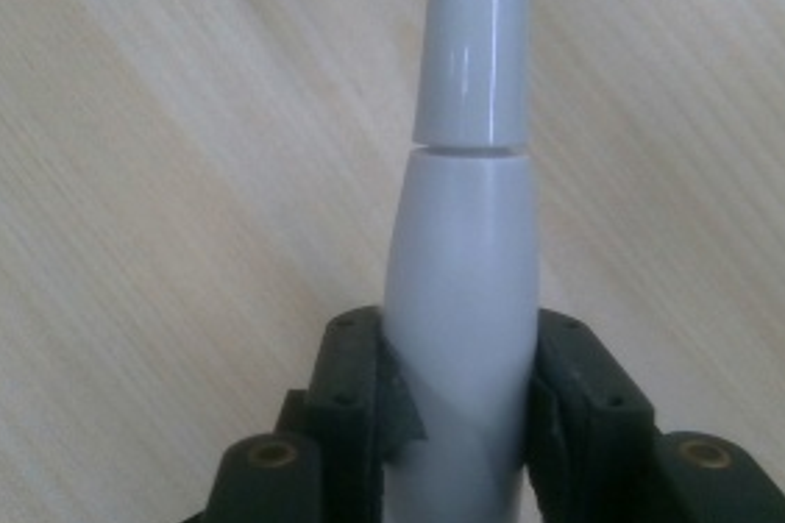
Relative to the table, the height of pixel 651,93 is 0 millimetres.
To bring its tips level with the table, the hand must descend 49 millimetres.
